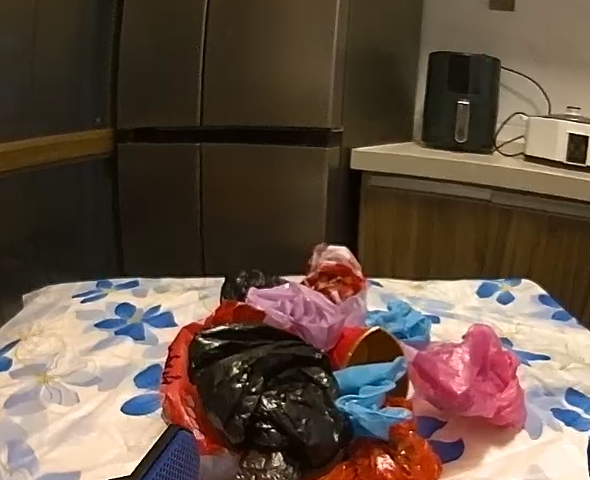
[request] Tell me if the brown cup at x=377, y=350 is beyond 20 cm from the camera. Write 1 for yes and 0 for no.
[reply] 1
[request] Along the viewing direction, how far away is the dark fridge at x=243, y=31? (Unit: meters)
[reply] about 1.077 m
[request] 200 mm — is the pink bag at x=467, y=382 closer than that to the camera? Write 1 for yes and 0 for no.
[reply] 0
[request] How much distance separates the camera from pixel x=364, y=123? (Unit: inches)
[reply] about 47.2 in
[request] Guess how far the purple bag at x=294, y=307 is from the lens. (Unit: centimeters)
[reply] about 37.3 cm
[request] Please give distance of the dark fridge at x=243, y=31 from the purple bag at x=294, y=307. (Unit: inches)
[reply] about 35.6 in
